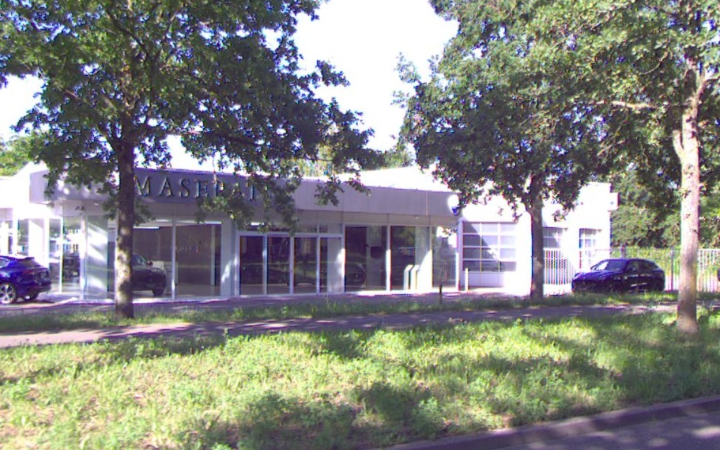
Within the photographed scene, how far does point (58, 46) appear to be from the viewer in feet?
43.5

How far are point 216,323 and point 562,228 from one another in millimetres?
44390

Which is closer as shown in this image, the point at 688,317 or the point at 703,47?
the point at 703,47

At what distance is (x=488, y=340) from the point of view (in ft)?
34.7

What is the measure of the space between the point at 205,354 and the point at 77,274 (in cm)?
1937

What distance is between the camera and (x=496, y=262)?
1728 inches

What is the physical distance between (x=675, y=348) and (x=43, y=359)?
7.94 meters

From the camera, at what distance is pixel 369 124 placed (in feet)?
53.8

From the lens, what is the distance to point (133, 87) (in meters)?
15.8

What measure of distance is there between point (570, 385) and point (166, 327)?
21.3 feet

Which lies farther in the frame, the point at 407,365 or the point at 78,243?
the point at 78,243

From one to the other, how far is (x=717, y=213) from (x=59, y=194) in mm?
24744

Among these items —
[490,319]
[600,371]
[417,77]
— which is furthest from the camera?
[417,77]

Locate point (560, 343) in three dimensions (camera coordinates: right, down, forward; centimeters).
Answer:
(274, 159, 1119)

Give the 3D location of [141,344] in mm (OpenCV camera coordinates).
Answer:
(-2818, 1475, 9749)

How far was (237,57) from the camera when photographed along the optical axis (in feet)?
52.7

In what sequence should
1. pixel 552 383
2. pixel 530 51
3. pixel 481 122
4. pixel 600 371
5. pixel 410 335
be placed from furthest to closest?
pixel 481 122, pixel 530 51, pixel 410 335, pixel 600 371, pixel 552 383

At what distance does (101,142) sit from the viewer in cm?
1681

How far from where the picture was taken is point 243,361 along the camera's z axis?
8.52m

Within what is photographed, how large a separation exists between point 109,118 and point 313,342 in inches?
277

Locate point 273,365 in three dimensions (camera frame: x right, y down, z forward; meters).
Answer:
(-0.98, 1.53, 8.72)

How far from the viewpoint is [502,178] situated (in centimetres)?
2026

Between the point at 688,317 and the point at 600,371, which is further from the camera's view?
the point at 688,317
